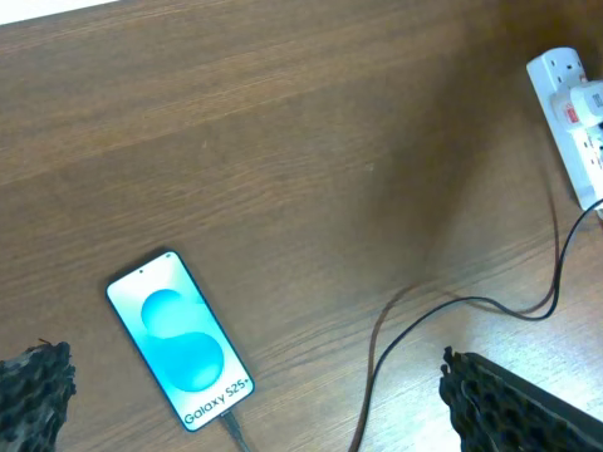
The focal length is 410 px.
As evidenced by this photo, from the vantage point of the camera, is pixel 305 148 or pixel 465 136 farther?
pixel 465 136

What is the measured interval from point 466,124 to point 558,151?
138 mm

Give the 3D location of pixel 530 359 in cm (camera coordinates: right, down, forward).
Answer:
(26.8, 15.7, 50.0)

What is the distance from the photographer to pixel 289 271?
0.422 m

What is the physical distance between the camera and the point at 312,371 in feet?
1.367

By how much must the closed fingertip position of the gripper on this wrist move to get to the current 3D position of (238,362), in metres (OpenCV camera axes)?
(-0.052, 0.097, 0.293)

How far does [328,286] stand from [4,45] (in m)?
0.397

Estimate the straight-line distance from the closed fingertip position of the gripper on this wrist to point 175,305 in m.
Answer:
0.303

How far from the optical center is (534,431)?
0.073 metres

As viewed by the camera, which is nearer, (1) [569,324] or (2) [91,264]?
(2) [91,264]

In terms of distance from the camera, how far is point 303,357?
41.5cm

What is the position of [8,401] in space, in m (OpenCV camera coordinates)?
(-0.054, 0.032, 0.070)

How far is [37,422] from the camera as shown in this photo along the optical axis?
8.0 cm

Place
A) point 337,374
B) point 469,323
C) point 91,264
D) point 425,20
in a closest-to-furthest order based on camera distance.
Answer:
1. point 91,264
2. point 337,374
3. point 469,323
4. point 425,20

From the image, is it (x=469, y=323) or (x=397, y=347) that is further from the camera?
(x=469, y=323)

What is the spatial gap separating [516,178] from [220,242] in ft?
1.230

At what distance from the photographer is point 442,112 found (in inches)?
19.93

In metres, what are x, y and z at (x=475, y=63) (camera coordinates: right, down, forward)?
(0.217, -0.205, 0.531)

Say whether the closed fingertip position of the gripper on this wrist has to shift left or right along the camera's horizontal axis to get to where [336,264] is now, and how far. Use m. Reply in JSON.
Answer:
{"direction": "right", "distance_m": 0.045}

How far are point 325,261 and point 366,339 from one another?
0.093 meters

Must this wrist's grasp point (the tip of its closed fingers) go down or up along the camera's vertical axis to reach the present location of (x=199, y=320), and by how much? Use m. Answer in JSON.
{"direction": "down", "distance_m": 0.056}

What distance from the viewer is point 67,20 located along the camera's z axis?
0.385 meters

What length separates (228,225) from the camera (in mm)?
409

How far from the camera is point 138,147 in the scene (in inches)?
15.41

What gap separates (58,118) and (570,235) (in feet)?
1.988

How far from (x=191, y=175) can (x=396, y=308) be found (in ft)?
0.854

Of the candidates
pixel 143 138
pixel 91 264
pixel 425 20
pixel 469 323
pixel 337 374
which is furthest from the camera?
pixel 425 20
